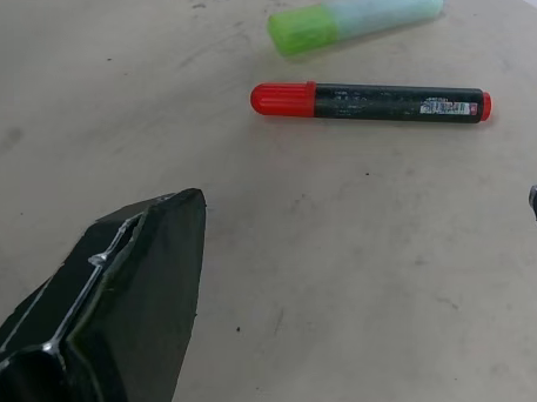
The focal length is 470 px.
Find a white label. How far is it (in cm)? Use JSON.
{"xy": [440, 106], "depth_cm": 20.7}
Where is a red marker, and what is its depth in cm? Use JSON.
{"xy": [301, 100], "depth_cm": 20.7}
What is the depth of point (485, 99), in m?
0.208
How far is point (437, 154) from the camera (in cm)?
20.6
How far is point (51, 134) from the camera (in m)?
0.211
